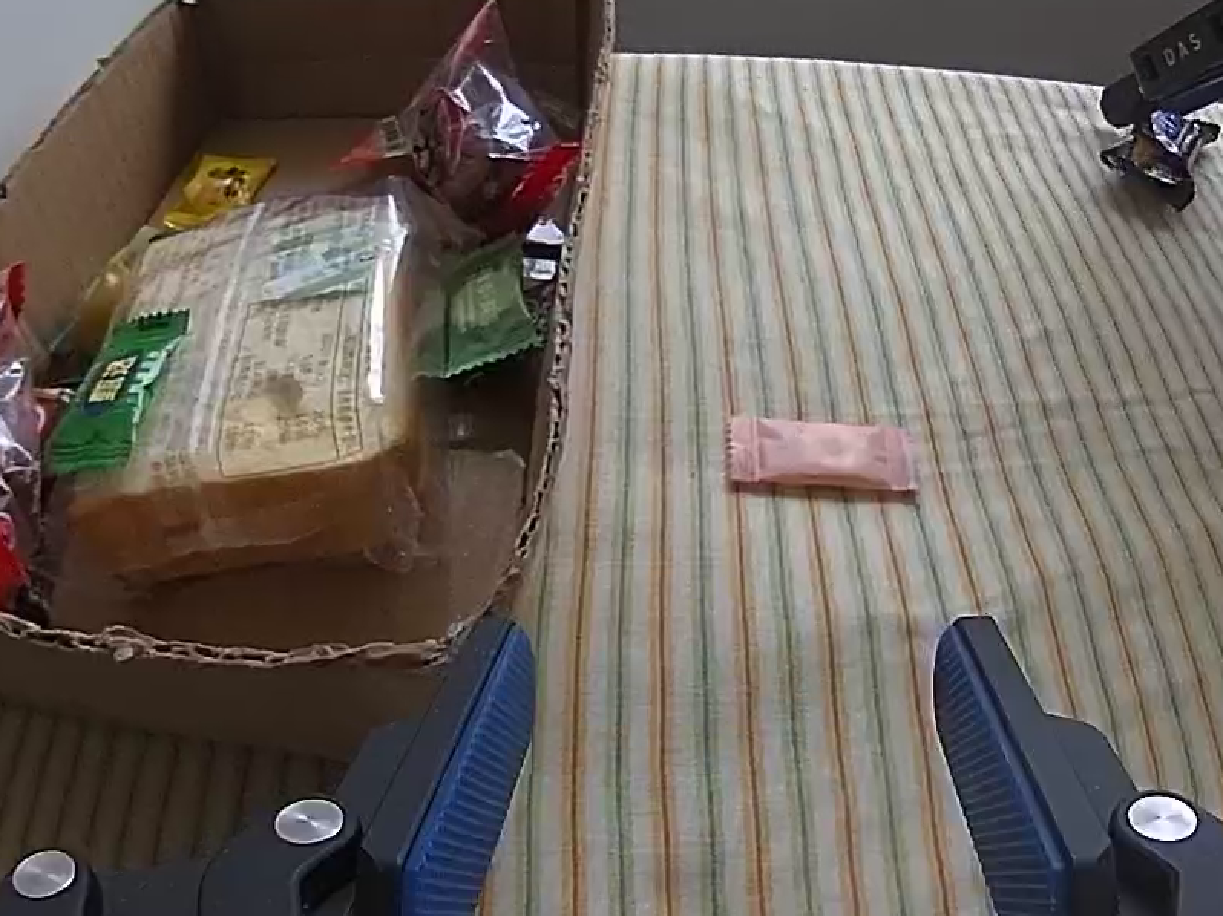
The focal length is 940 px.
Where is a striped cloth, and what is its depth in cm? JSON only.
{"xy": [908, 757], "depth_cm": 19.0}
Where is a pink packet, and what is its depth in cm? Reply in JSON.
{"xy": [823, 454], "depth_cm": 24.6}
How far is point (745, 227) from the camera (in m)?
0.308
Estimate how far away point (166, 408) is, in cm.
17.9
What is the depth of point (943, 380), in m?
0.271
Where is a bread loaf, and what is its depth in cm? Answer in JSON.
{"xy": [264, 389], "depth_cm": 18.8}
